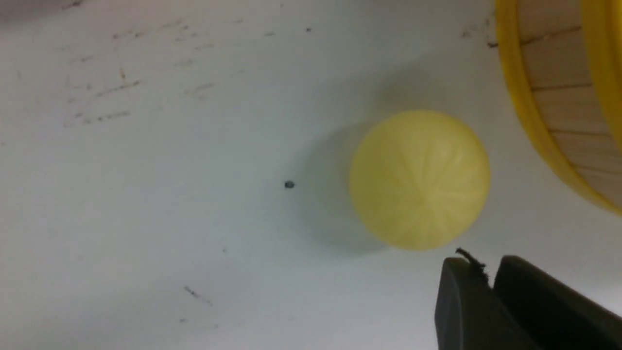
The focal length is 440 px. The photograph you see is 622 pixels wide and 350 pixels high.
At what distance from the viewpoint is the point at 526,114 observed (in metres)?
0.181

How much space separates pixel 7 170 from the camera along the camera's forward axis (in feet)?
0.572

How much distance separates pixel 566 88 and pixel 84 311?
0.675 feet

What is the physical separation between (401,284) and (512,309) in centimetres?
10.0

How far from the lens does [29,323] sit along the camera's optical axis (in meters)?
0.183

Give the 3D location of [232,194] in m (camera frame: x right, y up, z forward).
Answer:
(-0.034, -0.006, 0.185)

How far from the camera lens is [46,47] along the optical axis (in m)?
0.169

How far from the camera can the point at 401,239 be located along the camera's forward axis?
0.524 ft

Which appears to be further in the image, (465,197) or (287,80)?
(287,80)

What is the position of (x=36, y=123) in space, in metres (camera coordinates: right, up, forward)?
(-0.109, 0.022, 0.173)

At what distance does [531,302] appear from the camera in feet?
0.311

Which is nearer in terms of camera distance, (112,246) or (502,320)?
(502,320)

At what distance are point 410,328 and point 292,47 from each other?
13.6cm

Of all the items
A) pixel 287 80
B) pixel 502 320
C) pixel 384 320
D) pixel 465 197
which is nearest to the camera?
pixel 502 320

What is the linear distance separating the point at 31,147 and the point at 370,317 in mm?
159

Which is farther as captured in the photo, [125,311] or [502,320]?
[125,311]

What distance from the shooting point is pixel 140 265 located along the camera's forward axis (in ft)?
0.607

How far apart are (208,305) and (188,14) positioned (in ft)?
0.395

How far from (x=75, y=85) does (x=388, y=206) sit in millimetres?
129

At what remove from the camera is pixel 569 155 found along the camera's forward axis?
0.572 ft

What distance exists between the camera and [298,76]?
0.592 ft

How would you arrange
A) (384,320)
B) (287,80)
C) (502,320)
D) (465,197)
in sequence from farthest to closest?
(384,320) > (287,80) > (465,197) > (502,320)

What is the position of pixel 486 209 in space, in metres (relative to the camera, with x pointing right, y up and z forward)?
(0.078, -0.013, 0.198)
